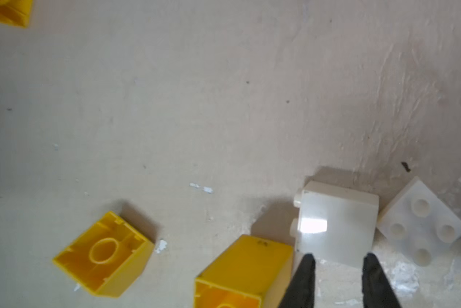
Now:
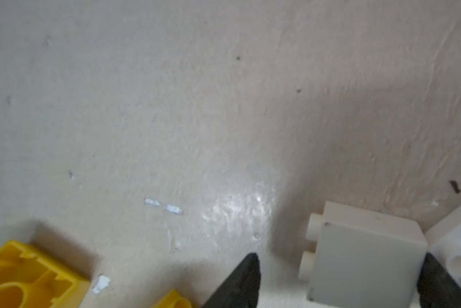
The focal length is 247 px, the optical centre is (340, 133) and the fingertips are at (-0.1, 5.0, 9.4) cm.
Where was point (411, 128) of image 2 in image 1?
[368, 124]
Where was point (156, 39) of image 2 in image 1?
[197, 74]
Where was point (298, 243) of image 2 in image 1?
[292, 211]
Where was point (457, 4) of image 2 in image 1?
[393, 32]
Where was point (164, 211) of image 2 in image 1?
[202, 191]
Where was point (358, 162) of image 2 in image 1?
[332, 150]
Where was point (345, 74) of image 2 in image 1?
[318, 88]
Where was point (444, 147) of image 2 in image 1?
[394, 136]
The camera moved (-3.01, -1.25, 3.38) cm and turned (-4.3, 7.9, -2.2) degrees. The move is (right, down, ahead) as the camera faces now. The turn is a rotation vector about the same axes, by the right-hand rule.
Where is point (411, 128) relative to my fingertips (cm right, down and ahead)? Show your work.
Same point in image 1: (368, 124)
Lens distortion: small
Corrected for the turn = (368, 124) rotated by (4.3, -7.9, 2.2) degrees = (335, 106)
Shift in x = 335 − 411 = -76 px
Pixels from centre = 335 − 340 = -5 px
Depth = (focal length × move right − pixels from centre × move ahead) / shift = (247 × (-3.01) − (-5) × 3.38) / (-76) = (-743.47 − (-16.9)) / (-76) = -726.57 / (-76) = 9.6 cm
Right of the camera = (x − centre x) × depth / focal length = (411 − 340) × 9.6 / 247 = 2.8 cm
Down from the camera = (y − centre y) × depth / focal length = (128 − 133) × 9.6 / 247 = -0.2 cm
Offset = (right, down, depth) − fingertips = (2.8, -0.2, 9.6) − (-0.1, 5.0, 9.4) = (2.9, -5.2, 0.2) cm
Between the fingers? no
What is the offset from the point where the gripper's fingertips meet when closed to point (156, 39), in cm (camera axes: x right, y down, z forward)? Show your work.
Same point in image 1: (197, 74)
Lens distortion: small
Corrected for the turn = (197, 74) rotated by (4.3, -7.9, 2.2) degrees = (146, 40)
Shift in x = 146 − 156 = -10 px
Pixels from centre = 146 − 340 = -194 px
Depth = (focal length × move right − pixels from centre × move ahead) / shift = (247 × (-3.01) − (-194) × 3.38) / (-10) = (-743.47 − (-655.72)) / (-10) = -87.75 / (-10) = 8.8 cm
Right of the camera ≈ -6.6 cm
Down from the camera ≈ -3.1 cm
Offset = (right, down, depth) − fingertips = (-6.6, -3.1, 8.8) − (-0.1, 5.0, 9.4) = (-6.5, -8.1, -0.6) cm
Between the fingers? no
